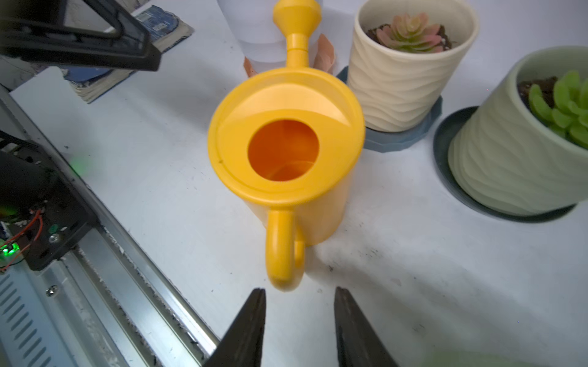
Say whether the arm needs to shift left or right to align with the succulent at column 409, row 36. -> From what I can see, right.
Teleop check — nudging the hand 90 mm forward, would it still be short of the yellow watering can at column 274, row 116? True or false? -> false
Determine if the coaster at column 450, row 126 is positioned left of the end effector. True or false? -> false
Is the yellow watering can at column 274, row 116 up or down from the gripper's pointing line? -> The gripper should go up.
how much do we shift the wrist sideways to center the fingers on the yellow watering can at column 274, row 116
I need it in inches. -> I'd say 0.6 in left.
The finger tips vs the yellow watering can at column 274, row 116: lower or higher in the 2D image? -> The finger tips are lower in the 2D image.
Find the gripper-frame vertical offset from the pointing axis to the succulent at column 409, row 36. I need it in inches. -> You'd move 4.6 in up.
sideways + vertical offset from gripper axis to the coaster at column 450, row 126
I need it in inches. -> You'd move 6.9 in right and 1.4 in up.
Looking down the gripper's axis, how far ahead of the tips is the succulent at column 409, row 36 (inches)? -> 6.5 in.
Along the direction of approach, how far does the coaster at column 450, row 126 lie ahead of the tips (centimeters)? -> Roughly 17.9 cm ahead of the tips.
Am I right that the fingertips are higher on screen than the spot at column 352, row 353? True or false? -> True.
